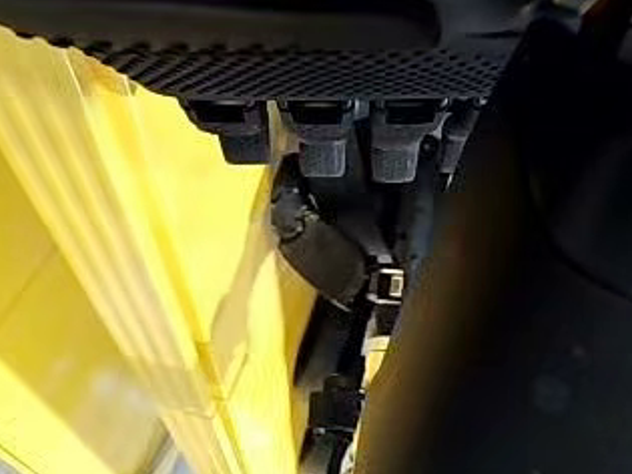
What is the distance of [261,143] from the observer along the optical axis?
0.503 feet

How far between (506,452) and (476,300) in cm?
1.9

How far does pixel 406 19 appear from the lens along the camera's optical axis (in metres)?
0.060

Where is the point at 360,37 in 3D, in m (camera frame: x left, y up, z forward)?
(-0.005, 0.022, 0.065)

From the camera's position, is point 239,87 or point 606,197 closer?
point 606,197

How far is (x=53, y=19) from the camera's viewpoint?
0.222 feet

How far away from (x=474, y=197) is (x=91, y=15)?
0.045 meters

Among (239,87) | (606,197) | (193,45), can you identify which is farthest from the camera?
(239,87)

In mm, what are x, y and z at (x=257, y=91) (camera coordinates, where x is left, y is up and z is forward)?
(9, 23, 96)

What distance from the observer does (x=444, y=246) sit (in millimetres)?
70

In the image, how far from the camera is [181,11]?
0.064 m

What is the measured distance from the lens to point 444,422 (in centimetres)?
7.2

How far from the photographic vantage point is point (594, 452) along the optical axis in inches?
2.54

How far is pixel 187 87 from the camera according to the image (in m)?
0.096

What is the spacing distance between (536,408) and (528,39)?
39 millimetres

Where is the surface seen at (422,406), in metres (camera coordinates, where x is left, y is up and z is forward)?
(-0.013, -0.021, 0.075)

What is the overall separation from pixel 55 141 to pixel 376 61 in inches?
4.39

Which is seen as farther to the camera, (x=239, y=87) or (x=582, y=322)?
(x=239, y=87)

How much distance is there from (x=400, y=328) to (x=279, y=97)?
0.142 ft

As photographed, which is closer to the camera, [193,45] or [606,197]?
[606,197]

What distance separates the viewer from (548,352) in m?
0.061

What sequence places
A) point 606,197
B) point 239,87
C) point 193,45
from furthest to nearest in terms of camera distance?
1. point 239,87
2. point 193,45
3. point 606,197

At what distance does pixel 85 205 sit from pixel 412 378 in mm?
136
